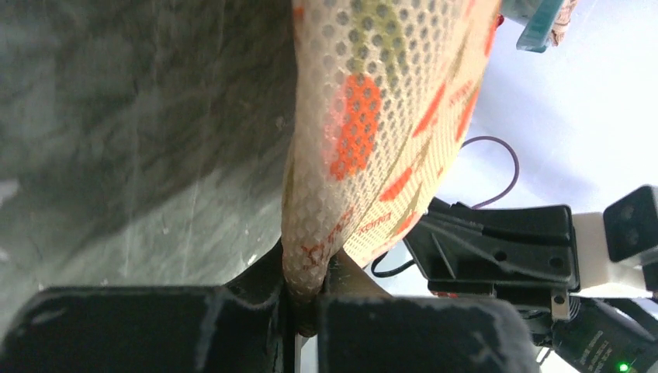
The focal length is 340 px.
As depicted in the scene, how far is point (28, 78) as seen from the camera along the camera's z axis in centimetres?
8.0

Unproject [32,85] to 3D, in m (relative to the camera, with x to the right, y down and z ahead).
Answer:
(-0.073, -0.025, 0.082)

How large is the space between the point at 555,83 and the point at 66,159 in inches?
25.68

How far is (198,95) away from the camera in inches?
4.85

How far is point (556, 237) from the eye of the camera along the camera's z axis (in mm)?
221

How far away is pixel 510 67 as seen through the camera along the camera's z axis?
570 mm

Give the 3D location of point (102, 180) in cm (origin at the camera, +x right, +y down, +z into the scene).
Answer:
(-7.4, -0.3, 10.8)

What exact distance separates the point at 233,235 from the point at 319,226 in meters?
0.118

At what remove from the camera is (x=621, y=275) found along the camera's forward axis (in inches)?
8.26

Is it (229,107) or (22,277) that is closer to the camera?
(22,277)

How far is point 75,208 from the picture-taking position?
0.344ft

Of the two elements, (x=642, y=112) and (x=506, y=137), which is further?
(x=506, y=137)

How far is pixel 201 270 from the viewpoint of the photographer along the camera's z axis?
17.7cm

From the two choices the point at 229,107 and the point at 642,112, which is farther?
the point at 642,112

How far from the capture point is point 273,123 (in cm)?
16.9

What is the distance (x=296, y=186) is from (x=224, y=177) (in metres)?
0.091

